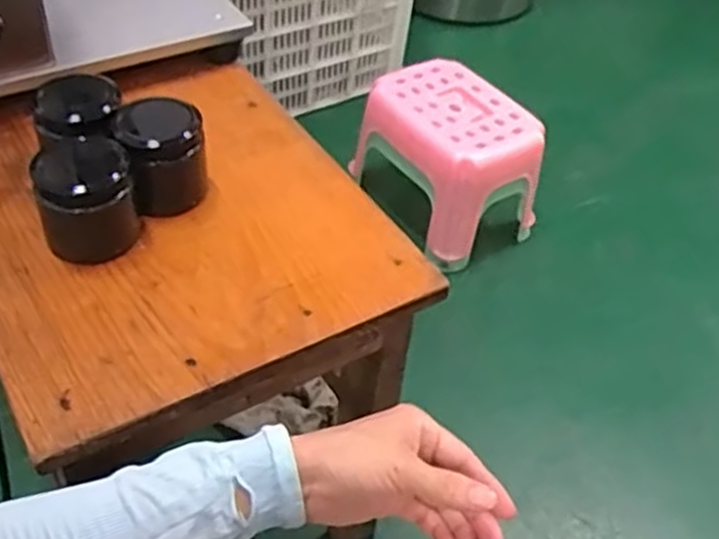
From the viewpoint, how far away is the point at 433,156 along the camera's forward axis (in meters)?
1.159

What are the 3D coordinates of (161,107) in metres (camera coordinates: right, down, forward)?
(-0.148, -0.121, 0.568)

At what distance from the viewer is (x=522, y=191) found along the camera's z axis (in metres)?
1.204

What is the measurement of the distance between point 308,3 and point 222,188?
83.0 cm

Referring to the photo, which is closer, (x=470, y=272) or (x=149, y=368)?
(x=149, y=368)

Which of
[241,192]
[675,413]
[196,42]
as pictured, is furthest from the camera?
[675,413]

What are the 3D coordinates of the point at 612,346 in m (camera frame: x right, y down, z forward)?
(0.369, 0.112, 1.141)

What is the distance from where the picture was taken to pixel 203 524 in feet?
1.317

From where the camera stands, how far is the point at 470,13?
1.809 metres

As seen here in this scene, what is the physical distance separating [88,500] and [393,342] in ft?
0.917

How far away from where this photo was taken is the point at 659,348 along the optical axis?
1145 millimetres

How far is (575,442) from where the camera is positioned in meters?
1.021

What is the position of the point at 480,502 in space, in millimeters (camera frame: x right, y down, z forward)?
(66, 127, 422)

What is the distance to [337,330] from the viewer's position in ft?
1.696

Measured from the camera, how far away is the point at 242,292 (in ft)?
1.735

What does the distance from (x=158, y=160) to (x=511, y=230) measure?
2.734 ft

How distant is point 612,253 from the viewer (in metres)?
1.274

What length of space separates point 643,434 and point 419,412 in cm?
69.6

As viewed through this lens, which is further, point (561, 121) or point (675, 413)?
point (561, 121)

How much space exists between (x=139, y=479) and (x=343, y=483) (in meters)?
0.109

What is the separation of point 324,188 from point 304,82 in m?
0.902

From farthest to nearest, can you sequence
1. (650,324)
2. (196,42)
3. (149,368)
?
(650,324) → (196,42) → (149,368)

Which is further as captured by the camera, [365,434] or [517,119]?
[517,119]
